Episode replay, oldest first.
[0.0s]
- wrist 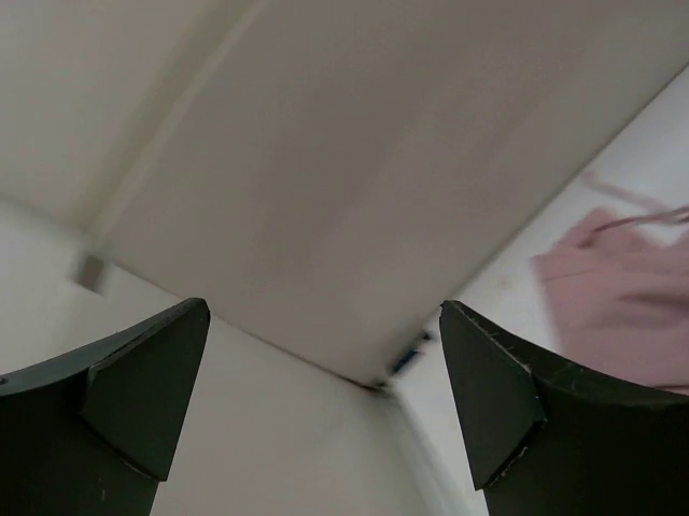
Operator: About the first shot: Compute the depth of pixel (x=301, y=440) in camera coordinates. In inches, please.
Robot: 21.1 inches
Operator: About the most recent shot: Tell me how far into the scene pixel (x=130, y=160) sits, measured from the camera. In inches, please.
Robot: 19.8 inches
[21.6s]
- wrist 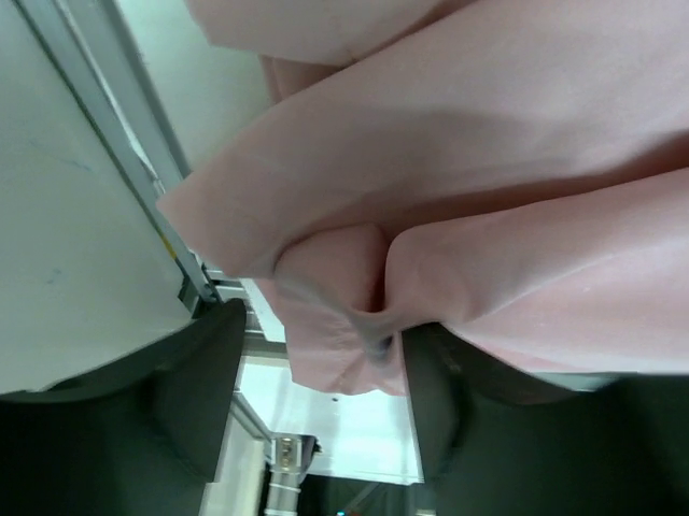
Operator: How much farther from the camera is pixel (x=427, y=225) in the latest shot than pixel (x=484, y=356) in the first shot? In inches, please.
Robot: 1.1 inches
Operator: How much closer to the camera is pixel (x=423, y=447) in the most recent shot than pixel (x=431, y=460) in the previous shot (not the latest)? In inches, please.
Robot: 22.7 inches
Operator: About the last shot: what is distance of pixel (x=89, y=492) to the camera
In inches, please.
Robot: 2.4 inches
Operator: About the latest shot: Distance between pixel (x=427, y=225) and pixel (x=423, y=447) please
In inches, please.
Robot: 2.5 inches
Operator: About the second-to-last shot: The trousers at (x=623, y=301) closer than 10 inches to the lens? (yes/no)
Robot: no
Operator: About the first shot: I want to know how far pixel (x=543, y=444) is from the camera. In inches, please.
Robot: 2.9 inches
